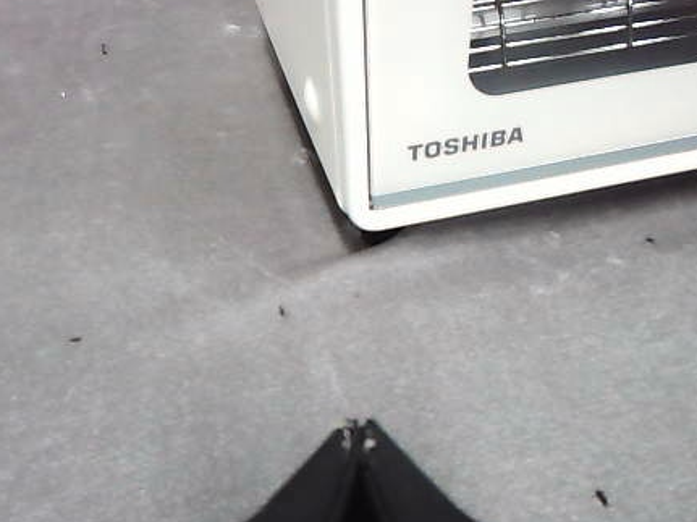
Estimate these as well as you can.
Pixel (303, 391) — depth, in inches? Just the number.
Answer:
9.3
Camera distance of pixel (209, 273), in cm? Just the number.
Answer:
28.2
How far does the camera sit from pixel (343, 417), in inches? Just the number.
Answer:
8.9
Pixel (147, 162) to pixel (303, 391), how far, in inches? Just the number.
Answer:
6.3
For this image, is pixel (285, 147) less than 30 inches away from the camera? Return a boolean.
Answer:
True
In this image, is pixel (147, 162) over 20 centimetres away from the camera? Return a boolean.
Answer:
True
